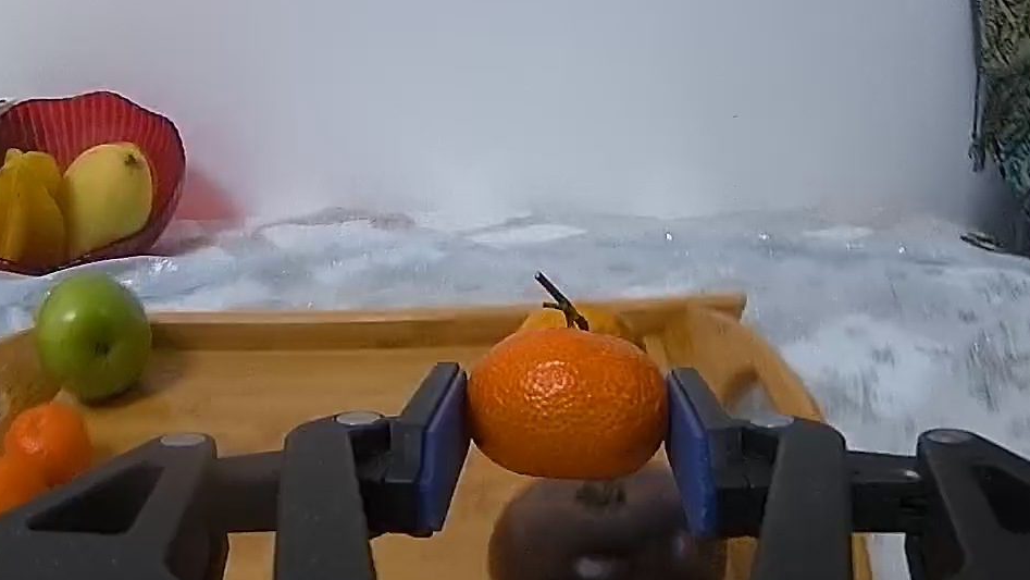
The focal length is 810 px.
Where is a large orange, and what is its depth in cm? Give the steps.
Pixel: (561, 403)
Edges: (565, 477), (569, 327)
Size in pixels = sqrt((569 - 565)^2 + (477 - 327)^2) = 150 px
True size: about 2.5 cm
Depth = focal length * true size / size in pixels = 810 * 2.5 / 150 = 13.5 cm
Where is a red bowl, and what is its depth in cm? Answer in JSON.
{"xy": [65, 127], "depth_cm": 62.3}
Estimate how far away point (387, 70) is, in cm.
69.5
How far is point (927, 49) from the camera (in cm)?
69.1
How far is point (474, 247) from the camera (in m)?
0.578
